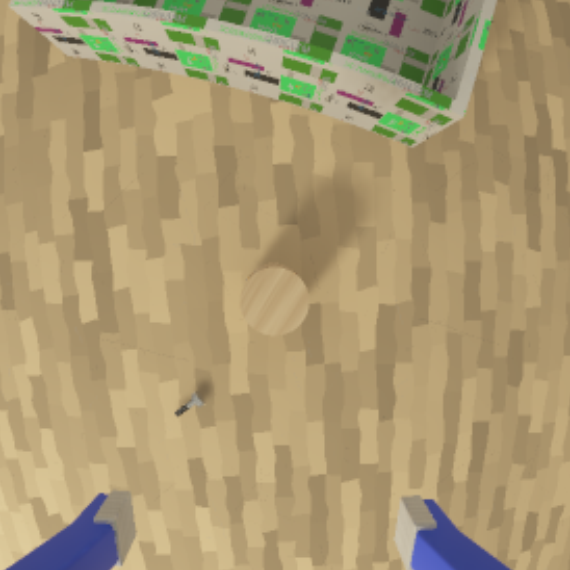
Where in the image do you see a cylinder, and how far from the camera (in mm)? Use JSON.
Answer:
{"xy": [273, 300], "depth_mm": 237}

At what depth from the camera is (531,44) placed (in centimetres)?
27.7

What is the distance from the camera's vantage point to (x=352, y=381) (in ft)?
0.96

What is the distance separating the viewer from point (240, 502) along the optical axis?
29.7 centimetres

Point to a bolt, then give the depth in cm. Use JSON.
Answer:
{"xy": [190, 404], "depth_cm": 28.3}

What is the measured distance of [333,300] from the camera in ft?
0.94

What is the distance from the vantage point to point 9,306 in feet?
0.92

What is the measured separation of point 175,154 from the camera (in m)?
0.28

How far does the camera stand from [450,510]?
0.995 feet

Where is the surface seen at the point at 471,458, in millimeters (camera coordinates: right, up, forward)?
(129, -113, 300)

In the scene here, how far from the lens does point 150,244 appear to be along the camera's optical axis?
280 mm
